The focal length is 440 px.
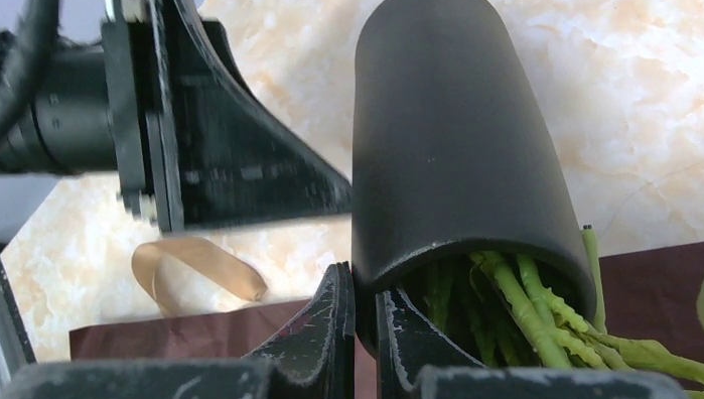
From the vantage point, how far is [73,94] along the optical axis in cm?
18.7

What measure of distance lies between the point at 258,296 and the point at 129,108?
0.666 ft

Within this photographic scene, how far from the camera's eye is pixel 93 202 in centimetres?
47.1

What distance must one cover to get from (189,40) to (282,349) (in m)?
0.142

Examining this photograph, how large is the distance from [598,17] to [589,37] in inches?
0.58

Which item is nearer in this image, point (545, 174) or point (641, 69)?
point (545, 174)

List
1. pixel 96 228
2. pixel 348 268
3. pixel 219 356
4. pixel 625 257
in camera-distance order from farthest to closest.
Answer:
pixel 96 228
pixel 219 356
pixel 625 257
pixel 348 268

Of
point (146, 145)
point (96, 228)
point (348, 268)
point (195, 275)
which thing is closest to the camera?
point (348, 268)

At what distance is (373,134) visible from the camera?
154 millimetres

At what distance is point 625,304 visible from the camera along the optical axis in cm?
24.0

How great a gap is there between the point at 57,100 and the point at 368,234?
0.147 metres

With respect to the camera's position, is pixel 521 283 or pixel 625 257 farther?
pixel 625 257

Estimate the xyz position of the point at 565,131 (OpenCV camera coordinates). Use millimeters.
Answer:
(138, -44, 275)

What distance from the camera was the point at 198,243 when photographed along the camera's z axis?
0.387 metres

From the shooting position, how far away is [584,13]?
284 millimetres

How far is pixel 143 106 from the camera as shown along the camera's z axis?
7.25 inches

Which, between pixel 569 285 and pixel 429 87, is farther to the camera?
pixel 429 87

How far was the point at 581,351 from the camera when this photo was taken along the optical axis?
10.5 centimetres

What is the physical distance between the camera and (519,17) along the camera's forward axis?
304 mm

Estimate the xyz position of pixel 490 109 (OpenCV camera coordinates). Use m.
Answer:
(0.046, -0.029, 0.141)

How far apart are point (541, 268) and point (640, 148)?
186 mm

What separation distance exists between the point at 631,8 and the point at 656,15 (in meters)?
0.015

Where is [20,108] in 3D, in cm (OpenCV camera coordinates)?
(-13.3, -3.6, 18.2)
